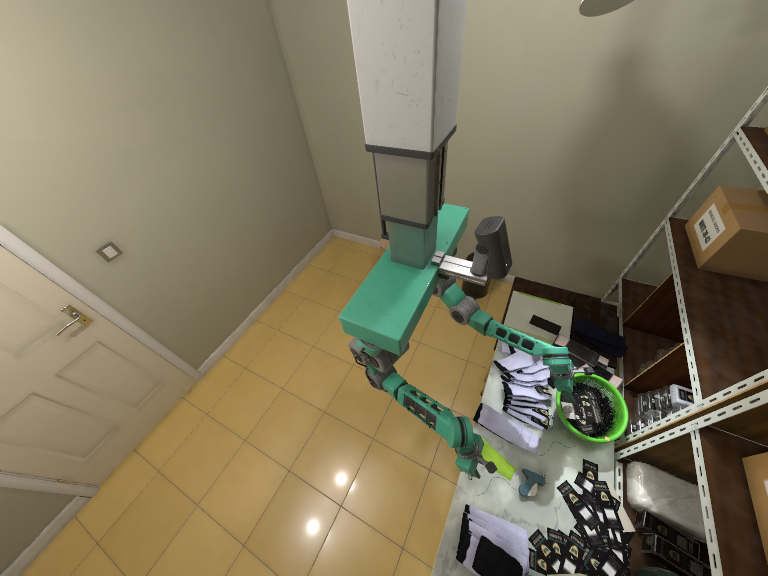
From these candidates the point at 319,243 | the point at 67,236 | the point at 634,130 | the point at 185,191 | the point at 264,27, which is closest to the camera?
the point at 67,236

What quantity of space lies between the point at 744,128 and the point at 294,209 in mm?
2747

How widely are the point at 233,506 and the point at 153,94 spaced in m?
2.406

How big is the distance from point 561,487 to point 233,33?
2944mm

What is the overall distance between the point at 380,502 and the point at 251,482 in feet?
2.735

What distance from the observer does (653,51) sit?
131.4cm

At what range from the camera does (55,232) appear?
1348mm

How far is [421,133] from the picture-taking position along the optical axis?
52.6 centimetres

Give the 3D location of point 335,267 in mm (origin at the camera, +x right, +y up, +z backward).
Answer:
(-521, 220, -3037)

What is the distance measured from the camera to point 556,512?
1.015 metres

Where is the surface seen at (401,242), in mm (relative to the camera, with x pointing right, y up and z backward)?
(49, 126, -785)

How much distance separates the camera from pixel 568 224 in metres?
2.049

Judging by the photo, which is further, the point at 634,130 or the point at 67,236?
the point at 634,130

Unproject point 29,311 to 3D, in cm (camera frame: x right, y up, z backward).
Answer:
(-169.6, -11.2, -135.3)

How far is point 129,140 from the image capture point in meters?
1.489

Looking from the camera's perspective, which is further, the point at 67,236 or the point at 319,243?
the point at 319,243

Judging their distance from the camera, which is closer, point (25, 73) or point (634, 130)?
point (25, 73)

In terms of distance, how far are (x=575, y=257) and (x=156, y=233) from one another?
2921 millimetres

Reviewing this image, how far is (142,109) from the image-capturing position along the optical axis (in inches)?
59.04

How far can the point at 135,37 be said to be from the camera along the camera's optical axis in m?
1.397

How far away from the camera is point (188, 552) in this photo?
1.604 m

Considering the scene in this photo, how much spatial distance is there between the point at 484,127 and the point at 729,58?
105.2 cm

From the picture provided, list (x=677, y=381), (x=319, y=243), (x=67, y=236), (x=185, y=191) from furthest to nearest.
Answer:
(x=319, y=243) > (x=185, y=191) > (x=67, y=236) > (x=677, y=381)
